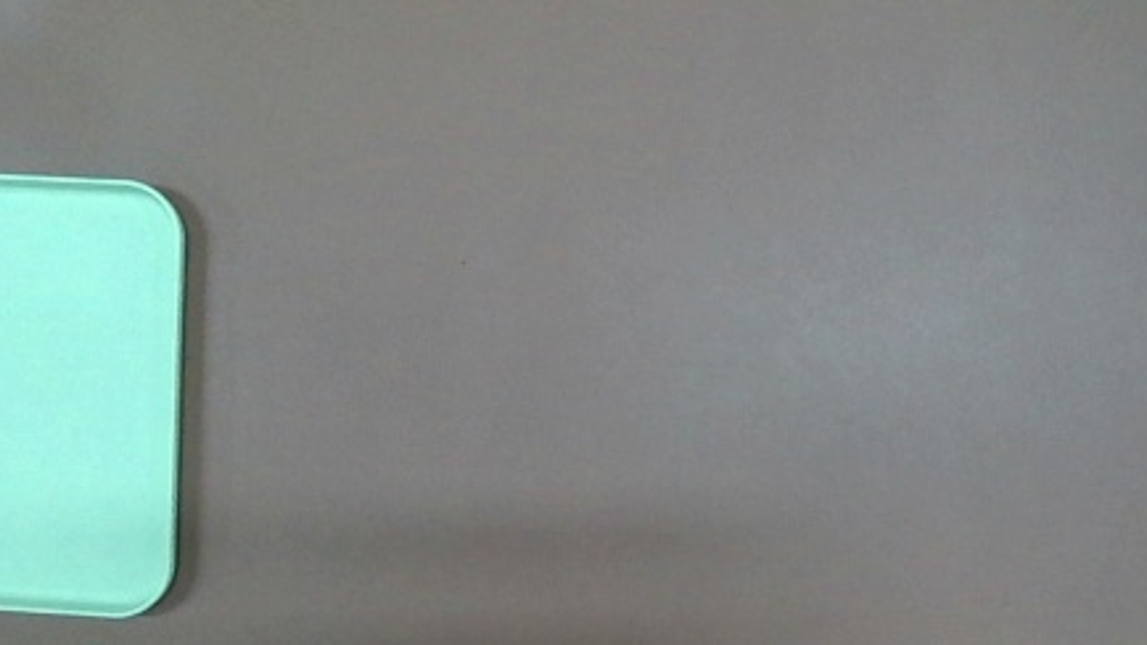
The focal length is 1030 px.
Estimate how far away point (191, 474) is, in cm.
62.5
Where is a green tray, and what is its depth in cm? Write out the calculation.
Location: (14, 300)
Opposite edges: (5, 610), (16, 179)
Size in the image = √((16 − 5)² + (610 − 179)²) = 431 px
Physical size ≈ 26.5 cm
Distance = focal length × physical size ÷ size in the image = 1030 × 26.5 ÷ 431 = 63.3 cm
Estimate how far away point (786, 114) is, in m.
0.604
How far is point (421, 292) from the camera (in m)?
0.616
